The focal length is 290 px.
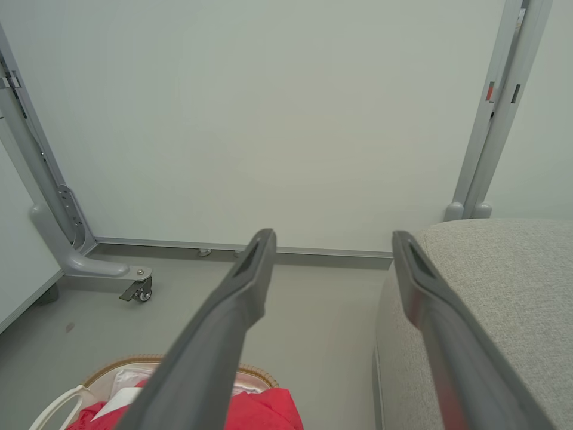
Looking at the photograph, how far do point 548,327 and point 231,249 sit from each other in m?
0.709

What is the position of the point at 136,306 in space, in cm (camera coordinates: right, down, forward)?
(-36.3, 22.4, 75.6)

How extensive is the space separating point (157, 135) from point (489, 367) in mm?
742

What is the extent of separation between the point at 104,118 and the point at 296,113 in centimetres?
42.7

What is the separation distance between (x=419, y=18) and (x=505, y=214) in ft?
1.567

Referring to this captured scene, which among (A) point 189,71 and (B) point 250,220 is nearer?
(A) point 189,71

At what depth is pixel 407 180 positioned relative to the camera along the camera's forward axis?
2.109ft

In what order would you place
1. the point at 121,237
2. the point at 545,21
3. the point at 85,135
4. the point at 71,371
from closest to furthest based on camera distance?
the point at 545,21 < the point at 71,371 < the point at 85,135 < the point at 121,237

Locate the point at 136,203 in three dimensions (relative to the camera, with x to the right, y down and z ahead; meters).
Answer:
(-0.379, -0.028, 0.795)

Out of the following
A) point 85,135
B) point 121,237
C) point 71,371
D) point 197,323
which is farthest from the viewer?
point 121,237

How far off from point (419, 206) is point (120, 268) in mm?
736

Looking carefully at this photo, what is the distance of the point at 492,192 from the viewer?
2.030 ft

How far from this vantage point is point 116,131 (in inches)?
27.45

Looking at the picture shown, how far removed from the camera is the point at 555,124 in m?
0.524

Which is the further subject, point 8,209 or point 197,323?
point 8,209

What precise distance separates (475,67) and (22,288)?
3.359 feet

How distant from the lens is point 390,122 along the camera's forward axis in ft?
1.925

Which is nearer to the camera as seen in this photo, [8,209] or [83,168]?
[8,209]

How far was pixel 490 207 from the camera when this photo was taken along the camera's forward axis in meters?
0.629

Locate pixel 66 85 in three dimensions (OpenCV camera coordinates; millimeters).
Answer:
(-464, -275, 659)

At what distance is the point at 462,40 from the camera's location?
493 mm

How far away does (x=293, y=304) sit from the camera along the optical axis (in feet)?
2.372

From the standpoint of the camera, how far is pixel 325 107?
59.5cm
